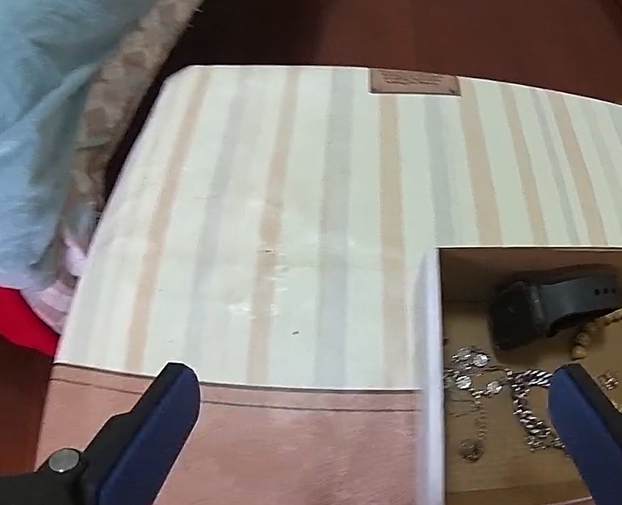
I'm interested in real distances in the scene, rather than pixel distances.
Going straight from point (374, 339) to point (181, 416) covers 16.8 centimeters.
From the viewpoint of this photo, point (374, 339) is 25.5 centimeters away.
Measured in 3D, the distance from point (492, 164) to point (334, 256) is 13.5 centimeters.
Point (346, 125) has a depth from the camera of 32.7 centimeters.
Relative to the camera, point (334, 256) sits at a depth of 28.1 centimeters.
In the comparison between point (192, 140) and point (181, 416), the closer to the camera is point (181, 416).
